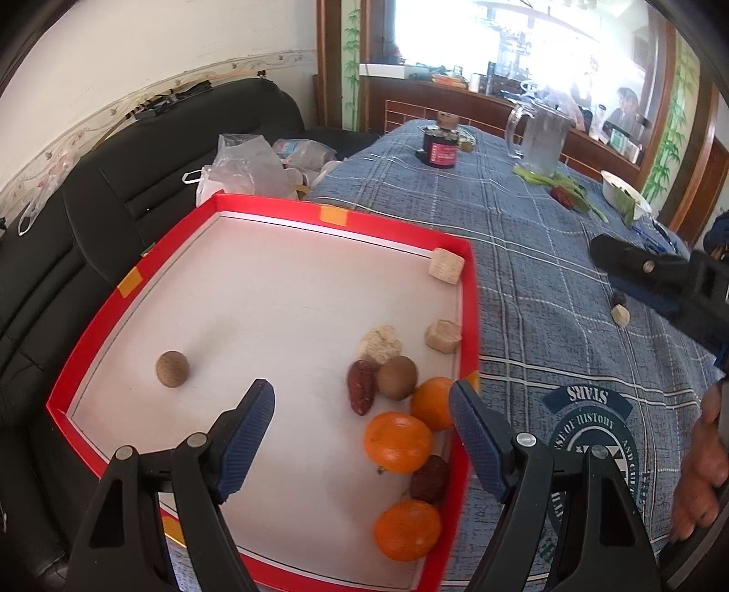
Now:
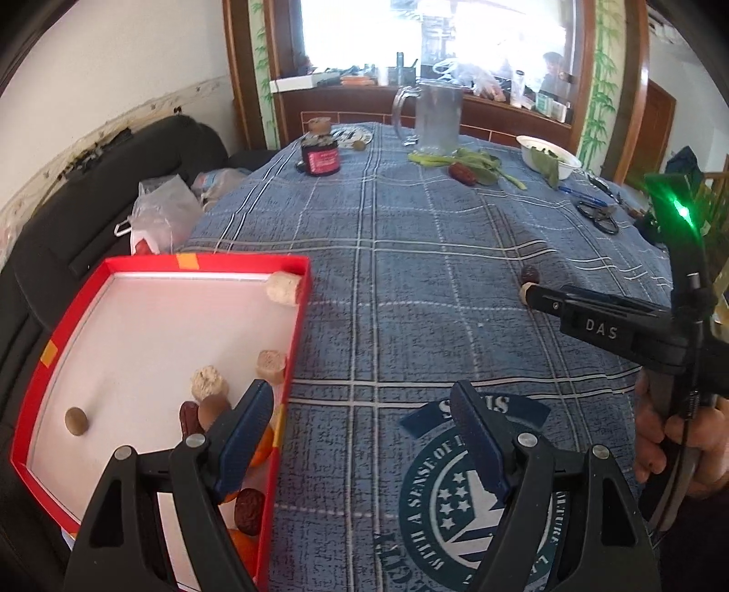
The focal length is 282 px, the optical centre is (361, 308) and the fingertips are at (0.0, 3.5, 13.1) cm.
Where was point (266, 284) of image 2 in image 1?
[429, 258]
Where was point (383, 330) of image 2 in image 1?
[526, 320]
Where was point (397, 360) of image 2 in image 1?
[538, 348]
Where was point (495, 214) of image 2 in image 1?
[591, 241]
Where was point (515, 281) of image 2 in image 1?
[607, 301]
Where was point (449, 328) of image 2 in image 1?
[571, 328]
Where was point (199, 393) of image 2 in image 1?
[375, 353]
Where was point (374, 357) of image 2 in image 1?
[521, 342]
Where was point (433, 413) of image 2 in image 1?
[563, 395]
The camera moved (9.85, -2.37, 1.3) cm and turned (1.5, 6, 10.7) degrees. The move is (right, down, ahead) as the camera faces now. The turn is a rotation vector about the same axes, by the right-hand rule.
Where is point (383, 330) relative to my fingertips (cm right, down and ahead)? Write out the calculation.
Match in image 1: (526, 320)
Lens distortion: too large to triangulate
Estimated depth ≈ 20.6 cm
Right of the camera = (x - centre x) * depth / focal length = (383 - 361) * 20.6 / 282 = 1.6 cm
Down from the camera = (y - centre y) * depth / focal length = (330 - 308) * 20.6 / 282 = 1.6 cm
From the fingertips = (right, down, depth) - fingertips = (1.6, 1.6, 20.6) - (0.0, 3.5, 13.1) = (1.6, -1.9, 7.5) cm
Would closing now pinch that exact spot? no
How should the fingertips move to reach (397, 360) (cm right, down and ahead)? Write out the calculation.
Match in image 1: (538, 348)
Lens distortion: too large to triangulate
Estimated depth ≈ 19.0 cm
Right of the camera = (x - centre x) * depth / focal length = (397 - 361) * 19.0 / 282 = 2.4 cm
Down from the camera = (y - centre y) * depth / focal length = (360 - 308) * 19.0 / 282 = 3.5 cm
From the fingertips = (right, down, depth) - fingertips = (2.4, 3.5, 19.0) - (0.0, 3.5, 13.1) = (2.4, 0.0, 5.9) cm
Would closing now pinch that exact spot? no
